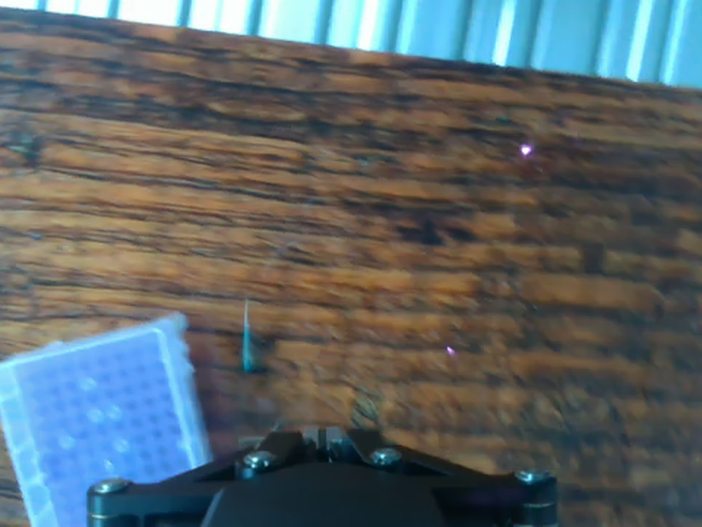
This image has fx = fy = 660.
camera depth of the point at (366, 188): 38.7 cm
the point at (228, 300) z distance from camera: 38.7 cm
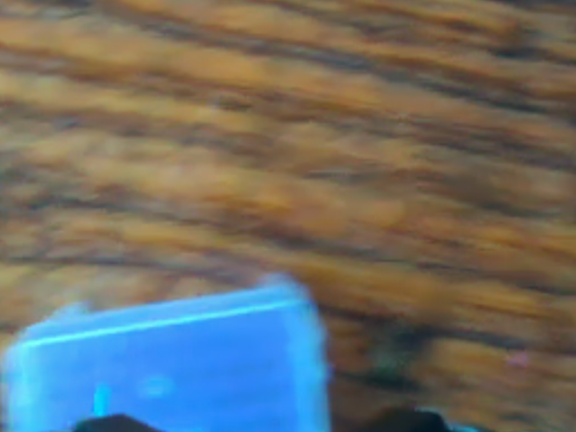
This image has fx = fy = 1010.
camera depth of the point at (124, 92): 34.4 cm
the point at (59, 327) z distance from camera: 31.7 cm
